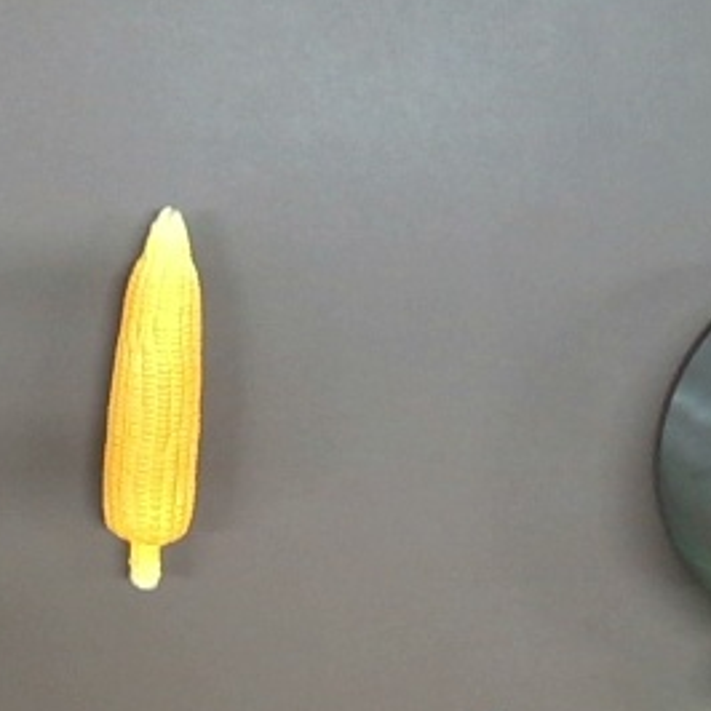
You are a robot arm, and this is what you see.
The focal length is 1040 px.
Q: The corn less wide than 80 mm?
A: Yes.
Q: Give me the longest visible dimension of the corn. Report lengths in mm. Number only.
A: 212
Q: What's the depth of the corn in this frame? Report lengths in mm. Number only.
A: 541
